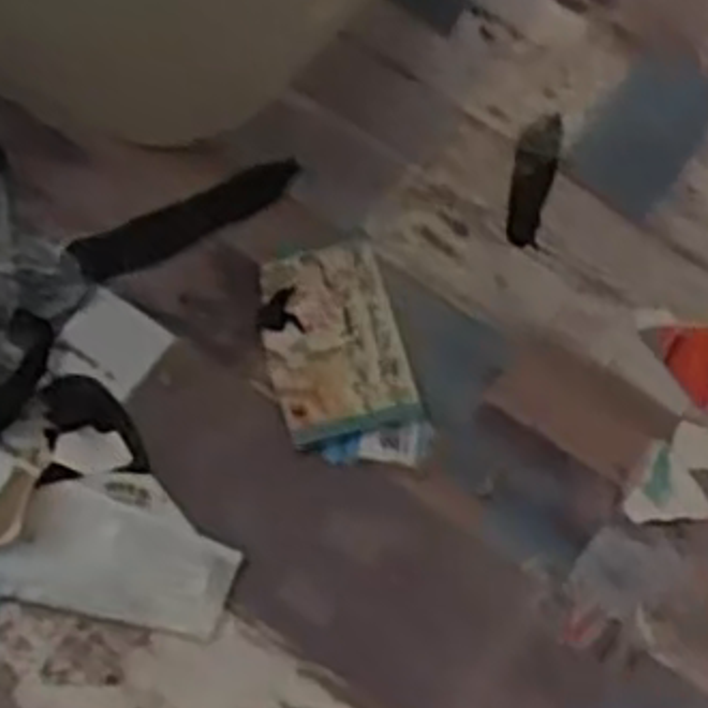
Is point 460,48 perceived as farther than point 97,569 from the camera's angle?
Yes

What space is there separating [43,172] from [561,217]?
47.1 centimetres

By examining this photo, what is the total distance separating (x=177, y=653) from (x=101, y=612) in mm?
71

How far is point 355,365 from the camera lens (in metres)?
1.244

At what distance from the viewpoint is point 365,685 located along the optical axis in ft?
3.873

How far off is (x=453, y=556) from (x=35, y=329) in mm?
411

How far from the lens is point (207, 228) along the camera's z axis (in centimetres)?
125.4

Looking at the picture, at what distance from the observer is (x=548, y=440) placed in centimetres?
125.3

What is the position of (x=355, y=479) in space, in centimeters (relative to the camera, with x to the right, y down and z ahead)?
(0.1, 10.9, 121.8)

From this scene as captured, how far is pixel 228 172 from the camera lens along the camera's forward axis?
128.1 cm

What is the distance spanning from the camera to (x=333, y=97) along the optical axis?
1.310 m

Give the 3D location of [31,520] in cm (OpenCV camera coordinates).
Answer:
(-27.0, 13.9, 116.8)

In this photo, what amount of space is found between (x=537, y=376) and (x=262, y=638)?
1.097 feet

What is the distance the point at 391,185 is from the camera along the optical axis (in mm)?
1302

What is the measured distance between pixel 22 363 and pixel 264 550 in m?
0.261

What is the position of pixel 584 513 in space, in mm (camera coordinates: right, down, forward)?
(201, 140, 1242)

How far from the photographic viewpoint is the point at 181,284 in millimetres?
1245

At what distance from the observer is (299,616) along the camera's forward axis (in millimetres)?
1189

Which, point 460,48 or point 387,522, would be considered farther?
point 460,48

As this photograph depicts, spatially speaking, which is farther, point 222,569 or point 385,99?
point 385,99

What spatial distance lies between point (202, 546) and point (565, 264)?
1.377ft
